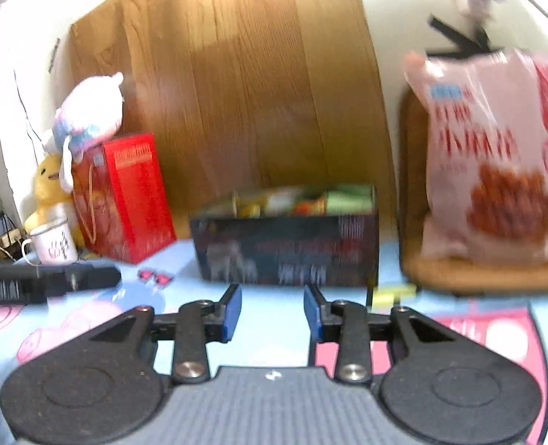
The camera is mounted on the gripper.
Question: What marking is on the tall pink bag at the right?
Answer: a dark red shape

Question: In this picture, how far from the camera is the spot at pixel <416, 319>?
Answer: Maybe 78 mm.

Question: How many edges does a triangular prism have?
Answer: nine edges

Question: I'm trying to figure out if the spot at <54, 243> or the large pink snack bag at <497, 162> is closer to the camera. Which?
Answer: Going with the large pink snack bag.

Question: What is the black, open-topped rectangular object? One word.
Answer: box

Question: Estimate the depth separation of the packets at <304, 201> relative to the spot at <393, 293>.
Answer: 125 mm farther.

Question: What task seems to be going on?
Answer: sorting small items into a box

